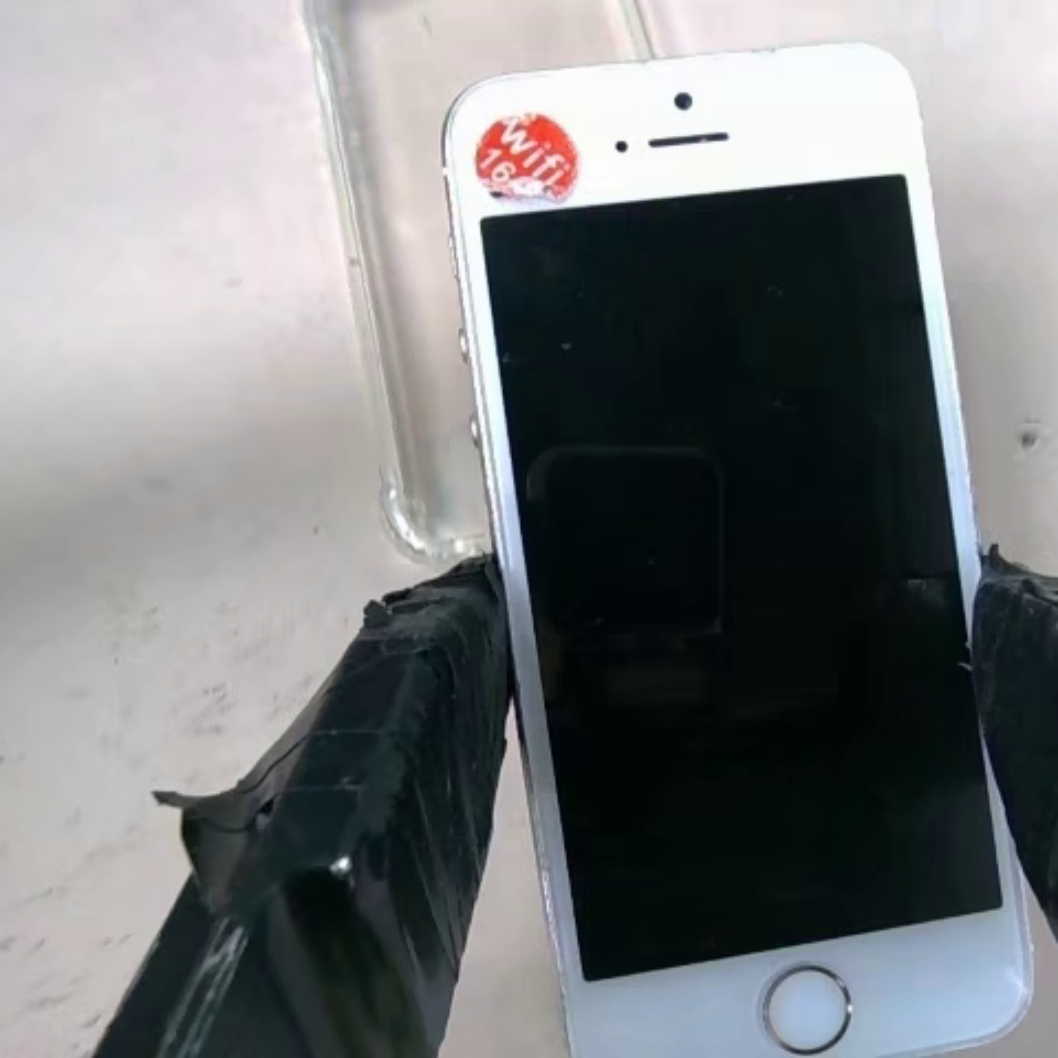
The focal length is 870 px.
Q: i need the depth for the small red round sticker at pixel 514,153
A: Estimated at 10.1 centimeters.
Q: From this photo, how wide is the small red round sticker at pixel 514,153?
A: The small red round sticker at pixel 514,153: about 1.2 centimeters.
